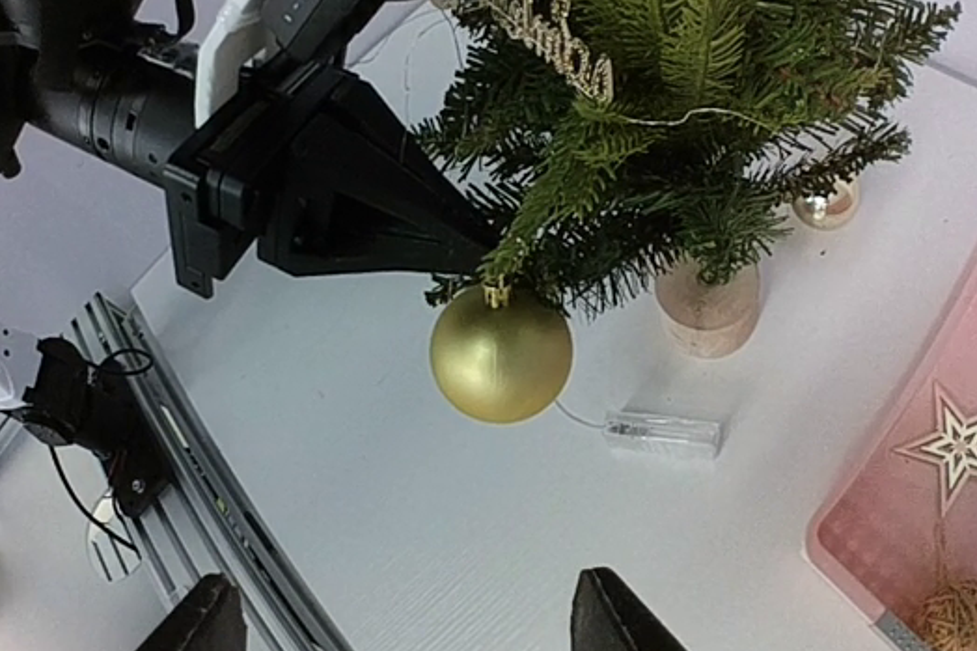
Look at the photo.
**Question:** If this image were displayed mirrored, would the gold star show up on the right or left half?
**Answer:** left

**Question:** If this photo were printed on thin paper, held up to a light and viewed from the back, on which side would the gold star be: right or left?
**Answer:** left

